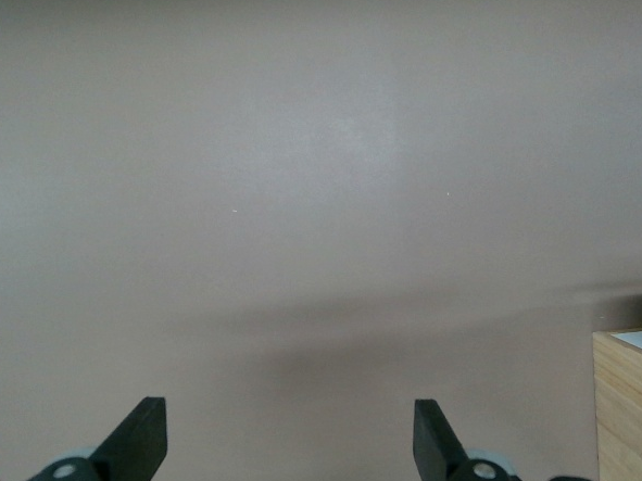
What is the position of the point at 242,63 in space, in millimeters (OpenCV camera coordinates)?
(-98, -222, 531)

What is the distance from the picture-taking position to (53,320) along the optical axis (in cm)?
57.0

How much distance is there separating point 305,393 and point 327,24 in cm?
48.3

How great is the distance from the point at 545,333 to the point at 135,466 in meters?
0.569

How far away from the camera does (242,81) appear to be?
53.3 cm

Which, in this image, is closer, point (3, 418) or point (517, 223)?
point (517, 223)

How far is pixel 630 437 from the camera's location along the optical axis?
1.662 feet

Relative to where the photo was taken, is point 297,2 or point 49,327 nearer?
point 297,2

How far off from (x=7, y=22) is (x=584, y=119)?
737 mm

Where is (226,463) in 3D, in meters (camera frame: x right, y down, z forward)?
(-0.134, 0.317, 0.588)

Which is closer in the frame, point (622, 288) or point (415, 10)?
point (415, 10)

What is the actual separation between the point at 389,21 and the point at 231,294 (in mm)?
402

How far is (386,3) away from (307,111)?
0.161 meters

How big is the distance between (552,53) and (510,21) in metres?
0.066

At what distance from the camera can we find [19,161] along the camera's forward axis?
0.548 metres

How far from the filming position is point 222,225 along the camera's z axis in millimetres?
554

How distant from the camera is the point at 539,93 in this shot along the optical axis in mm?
528

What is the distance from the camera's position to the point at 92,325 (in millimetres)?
570

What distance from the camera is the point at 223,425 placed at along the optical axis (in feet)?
1.910

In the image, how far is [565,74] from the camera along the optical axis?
0.525m

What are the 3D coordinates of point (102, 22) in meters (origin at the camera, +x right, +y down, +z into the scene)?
(-0.274, -0.274, 0.527)
